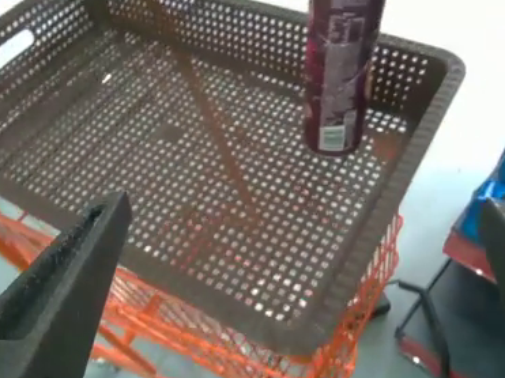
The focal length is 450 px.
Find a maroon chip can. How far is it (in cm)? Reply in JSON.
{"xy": [345, 18], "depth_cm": 34.2}
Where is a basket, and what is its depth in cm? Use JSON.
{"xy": [154, 71], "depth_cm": 59.1}
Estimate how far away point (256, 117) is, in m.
0.532
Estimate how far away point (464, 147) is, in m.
1.437
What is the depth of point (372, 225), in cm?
35.5
